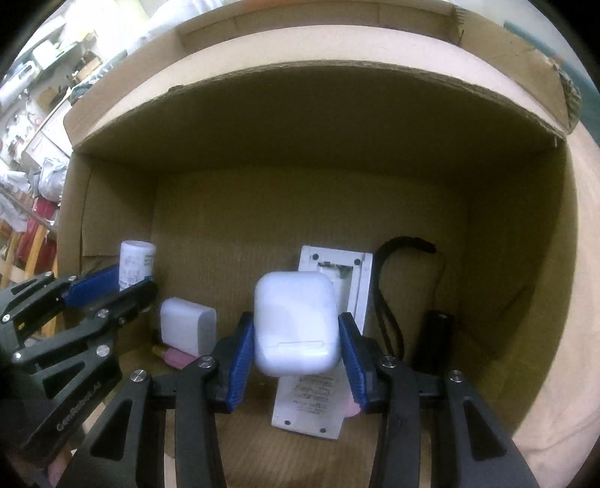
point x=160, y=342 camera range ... 0.178 m
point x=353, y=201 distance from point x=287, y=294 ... 0.078 m
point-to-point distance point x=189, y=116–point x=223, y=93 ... 0.027 m
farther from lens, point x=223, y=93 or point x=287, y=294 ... point x=287, y=294
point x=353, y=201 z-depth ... 0.144 m
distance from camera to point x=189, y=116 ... 0.080 m
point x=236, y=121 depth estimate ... 0.088 m
